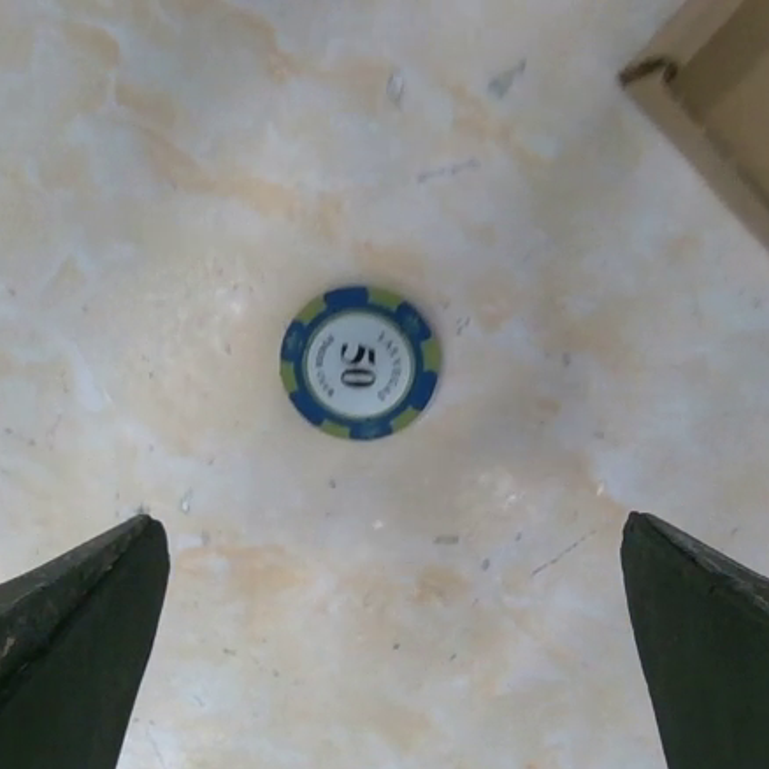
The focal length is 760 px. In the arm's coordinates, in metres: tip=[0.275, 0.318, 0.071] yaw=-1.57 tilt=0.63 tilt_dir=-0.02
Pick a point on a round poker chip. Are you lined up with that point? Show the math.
Round poker chip: pixel (360, 350)
Where the gripper would land if it went straight down: (395, 455)
Offset right in the picture ≈ -0.009 m
Offset up in the picture ≈ 0.029 m
Picture right, in the arm's axes = (cos(yaw), sin(yaw)) = (cos(-1.57), sin(-1.57)) = (0.001, -1.000)
Picture up, in the arm's axes = (-sin(yaw), cos(yaw)) = (1.000, 0.001)
Move = offset right · picture right + offset up · picture up = -0.009 · (0.001, -1.000) + 0.029 · (1.000, 0.001) = (0.029, 0.009) m
New position = tip + move = (0.275, 0.318) + (0.029, 0.009) = (0.304, 0.327) m
Length of the move = √(0.029² + 0.009²) = 0.030 m
Lined up (within 0.02 m)? 0.030 ≥ 0.02, so no
